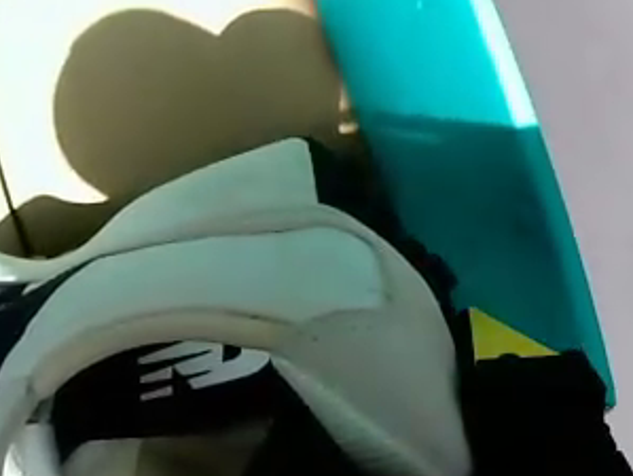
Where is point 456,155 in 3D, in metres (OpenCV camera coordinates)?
(0.051, -0.030, 0.155)

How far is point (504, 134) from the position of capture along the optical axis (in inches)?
4.78

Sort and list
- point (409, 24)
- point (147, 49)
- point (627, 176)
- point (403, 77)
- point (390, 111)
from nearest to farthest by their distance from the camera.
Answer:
point (409, 24) < point (403, 77) < point (390, 111) < point (147, 49) < point (627, 176)

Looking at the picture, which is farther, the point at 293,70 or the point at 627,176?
the point at 627,176

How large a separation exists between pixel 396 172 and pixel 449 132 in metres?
0.07

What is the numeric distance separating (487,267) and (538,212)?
53mm

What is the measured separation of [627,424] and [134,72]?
47.6 cm

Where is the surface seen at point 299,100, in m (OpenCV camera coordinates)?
(-0.011, -0.073, 0.235)

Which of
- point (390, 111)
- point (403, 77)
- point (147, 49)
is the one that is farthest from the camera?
point (147, 49)

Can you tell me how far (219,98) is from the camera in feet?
0.75

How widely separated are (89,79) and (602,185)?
353 mm

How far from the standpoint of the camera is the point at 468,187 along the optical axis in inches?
6.19

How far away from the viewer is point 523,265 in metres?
0.14

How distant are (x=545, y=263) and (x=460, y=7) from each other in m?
0.09

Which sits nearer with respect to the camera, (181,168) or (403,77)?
(403,77)

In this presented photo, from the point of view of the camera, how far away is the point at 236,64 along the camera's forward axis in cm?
22.6

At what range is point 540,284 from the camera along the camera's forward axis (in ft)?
0.46

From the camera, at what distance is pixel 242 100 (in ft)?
0.75

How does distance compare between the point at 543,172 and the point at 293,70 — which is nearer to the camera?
the point at 543,172

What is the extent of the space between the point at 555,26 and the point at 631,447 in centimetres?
40.6

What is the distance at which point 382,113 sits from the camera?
0.20m

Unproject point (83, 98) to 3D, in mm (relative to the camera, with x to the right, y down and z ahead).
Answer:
(-133, -66, 214)

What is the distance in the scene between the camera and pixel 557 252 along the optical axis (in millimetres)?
123
